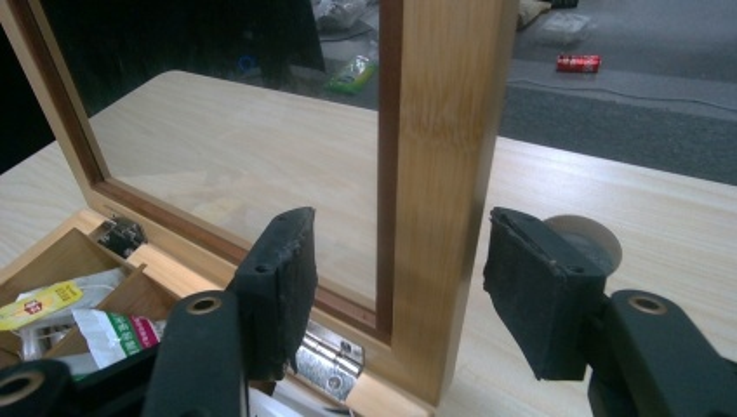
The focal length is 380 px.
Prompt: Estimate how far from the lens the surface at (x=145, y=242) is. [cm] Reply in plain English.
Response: Along the camera's viewing axis, the surface at (x=145, y=242) is 19.4 cm out.

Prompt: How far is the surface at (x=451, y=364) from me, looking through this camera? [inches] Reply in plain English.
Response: Measured from the camera, the surface at (x=451, y=364) is 4.7 in away.

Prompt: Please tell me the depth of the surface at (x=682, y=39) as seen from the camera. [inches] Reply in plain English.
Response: The range from the camera to the surface at (x=682, y=39) is 55.3 in.

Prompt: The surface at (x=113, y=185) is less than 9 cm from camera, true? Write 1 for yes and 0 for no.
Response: 0

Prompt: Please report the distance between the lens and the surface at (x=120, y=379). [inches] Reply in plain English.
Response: The surface at (x=120, y=379) has a depth from the camera of 2.4 in.

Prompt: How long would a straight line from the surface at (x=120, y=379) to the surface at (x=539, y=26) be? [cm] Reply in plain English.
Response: The surface at (x=120, y=379) and the surface at (x=539, y=26) are 194.4 cm apart.

